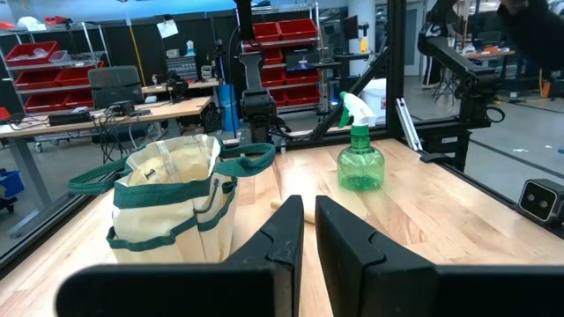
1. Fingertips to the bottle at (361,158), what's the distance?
~41.0 centimeters.
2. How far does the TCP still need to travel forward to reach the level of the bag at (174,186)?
~13.7 centimeters.
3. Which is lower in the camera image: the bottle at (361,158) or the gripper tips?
The gripper tips.
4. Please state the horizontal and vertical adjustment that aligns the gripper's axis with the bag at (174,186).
11.0 centimeters left, then 5.4 centimeters down.
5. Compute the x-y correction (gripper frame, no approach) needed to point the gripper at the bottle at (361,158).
12.4 centimeters right, then 11.0 centimeters down.
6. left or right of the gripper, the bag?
Left.
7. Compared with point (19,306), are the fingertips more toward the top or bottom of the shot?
Top.
